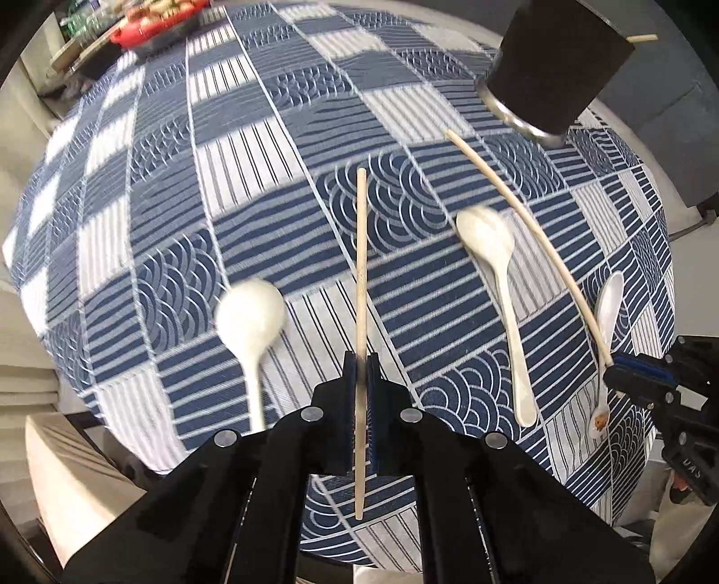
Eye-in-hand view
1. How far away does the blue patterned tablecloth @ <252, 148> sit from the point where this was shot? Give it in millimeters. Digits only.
190
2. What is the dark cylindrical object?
It is a dark cylindrical container with a shiny metallic rim.
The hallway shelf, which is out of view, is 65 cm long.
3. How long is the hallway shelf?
65 cm long
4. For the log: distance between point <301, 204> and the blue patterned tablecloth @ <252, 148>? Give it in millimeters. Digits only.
72
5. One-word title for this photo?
Tabletop
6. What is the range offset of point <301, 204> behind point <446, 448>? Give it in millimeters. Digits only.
119
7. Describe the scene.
A black gripper holds a thin wooden stick above a table covered with a blue and white patchwork-style cloth. Pale spoons lie on the cloth, and a second black gripper at the right is by another long, thin stick. A dark cylinder and a red item sit toward the far side.
